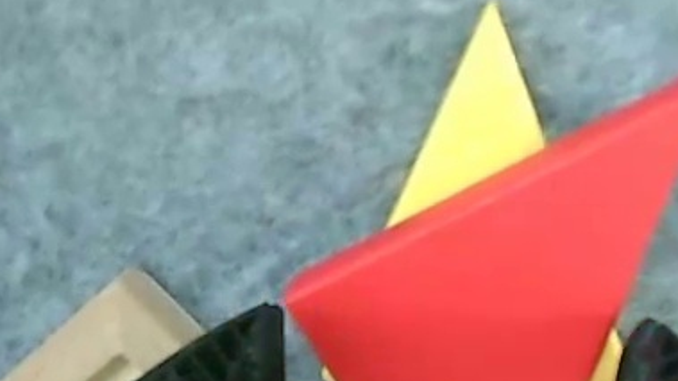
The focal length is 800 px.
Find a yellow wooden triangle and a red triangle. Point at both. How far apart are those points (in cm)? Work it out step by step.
Yellow wooden triangle: pixel (483, 131), depth ≈ 12.3 cm
Red triangle: pixel (460, 324), depth ≈ 12.3 cm
Gap in the image plane ≈ 3.0 cm
Depth gap = 12.3 - 12.3 = 0.0 cm
Total distance = √(gap in the image plane² + depth gap²) = √(3.0² + 0.0²) = 3.0 cm
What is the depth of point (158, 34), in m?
0.131
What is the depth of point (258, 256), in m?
0.143
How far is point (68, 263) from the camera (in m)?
0.148
